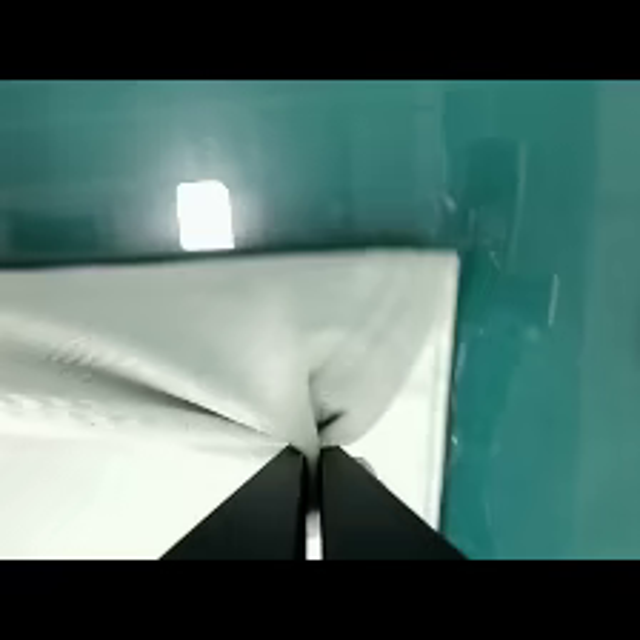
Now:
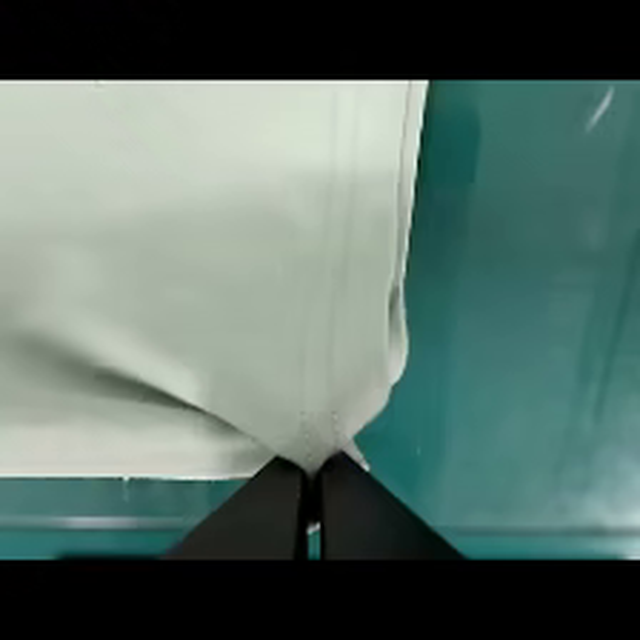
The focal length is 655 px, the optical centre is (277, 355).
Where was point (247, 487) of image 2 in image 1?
on the gripper
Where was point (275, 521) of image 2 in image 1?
on the gripper
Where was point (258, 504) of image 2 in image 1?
on the gripper
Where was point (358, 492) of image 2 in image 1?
on the gripper
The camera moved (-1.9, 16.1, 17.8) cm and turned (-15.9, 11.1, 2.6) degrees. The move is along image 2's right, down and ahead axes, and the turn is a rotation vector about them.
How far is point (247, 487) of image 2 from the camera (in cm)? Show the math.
In image 1: it moves with the camera, so can't triangulate
Depth by eye ≈ 13.5 cm
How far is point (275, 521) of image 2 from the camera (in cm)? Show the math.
In image 1: it moves with the camera, so can't triangulate
Depth by eye ≈ 12.0 cm
